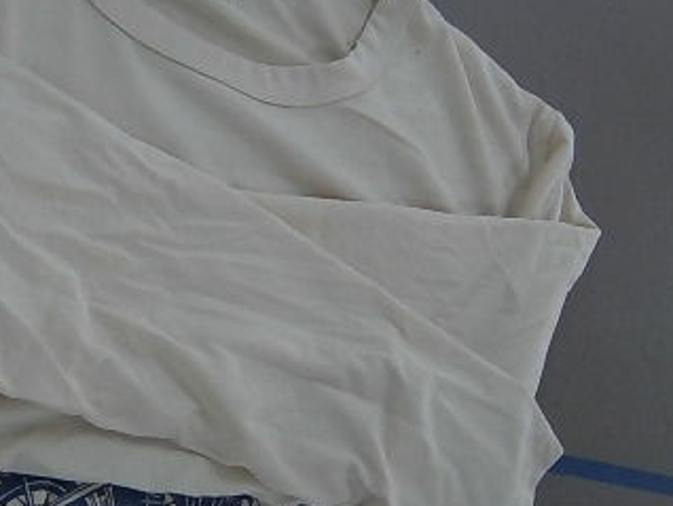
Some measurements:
Question: Camera-to-pixel [267, 299] range, in m? Answer in a sentence.
Answer: It's roughly 0.408 m from the lens.

Question: distance from camera to pixel [551, 30], in m? Tell me briefly.
Answer: About 0.551 m from the camera.

Question: In terms of distance from the camera, does pixel [367, 7] exceed pixel [631, 130]? Answer yes or no.
Answer: No.

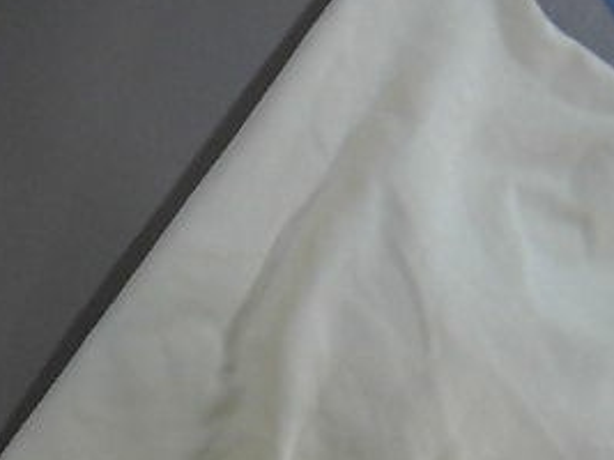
Question: Camera-to-pixel [603, 136] range, in m? Answer in a sentence.
Answer: It's roughly 0.353 m from the lens.

Question: distance from camera to pixel [479, 93], in m? Tell me briefly.
Answer: About 0.334 m from the camera.

Question: In terms of distance from the camera, does pixel [490, 56] exceed pixel [100, 40]? Answer yes or no.
Answer: Yes.

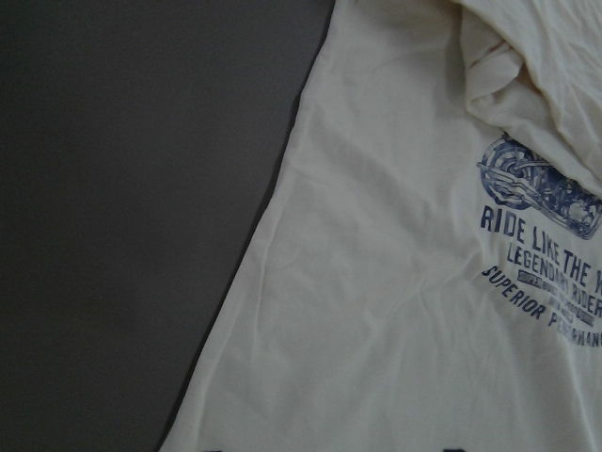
Question: Camera-to-pixel [596, 417] range, in m? Answer in a sentence.
Answer: It's roughly 0.312 m from the lens.

Question: distance from camera to pixel [25, 242], in m? Tell me briefly.
Answer: About 0.204 m from the camera.

Question: In terms of distance from the camera, does pixel [503, 225] exceed pixel [190, 417]? Answer yes or no.
Answer: Yes.

